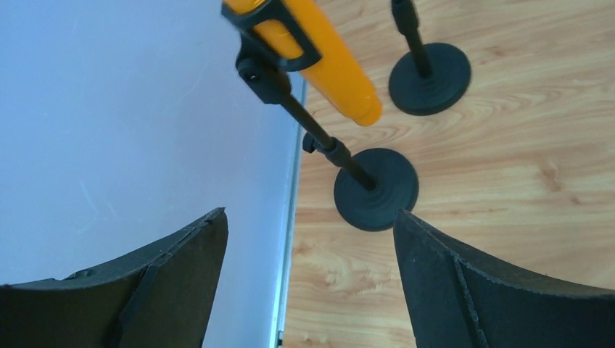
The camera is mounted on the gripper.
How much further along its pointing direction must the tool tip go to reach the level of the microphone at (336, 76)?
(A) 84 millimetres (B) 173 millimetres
(A) 84 millimetres
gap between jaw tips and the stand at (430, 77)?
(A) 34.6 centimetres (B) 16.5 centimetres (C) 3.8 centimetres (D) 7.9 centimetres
(A) 34.6 centimetres
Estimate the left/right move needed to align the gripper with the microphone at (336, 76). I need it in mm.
Right 15 millimetres
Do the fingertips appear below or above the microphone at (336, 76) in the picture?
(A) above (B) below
(B) below
